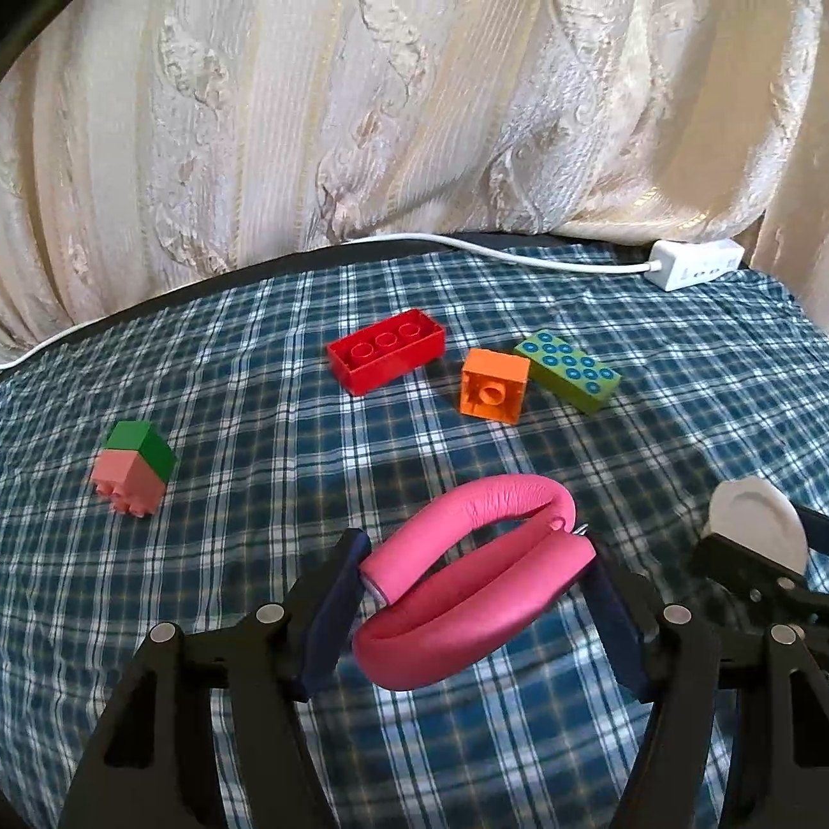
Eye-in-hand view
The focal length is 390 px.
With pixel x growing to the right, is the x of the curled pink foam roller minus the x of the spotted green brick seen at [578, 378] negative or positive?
negative
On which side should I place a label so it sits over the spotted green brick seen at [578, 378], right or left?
right
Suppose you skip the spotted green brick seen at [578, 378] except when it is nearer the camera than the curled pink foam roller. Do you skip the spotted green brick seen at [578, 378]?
yes
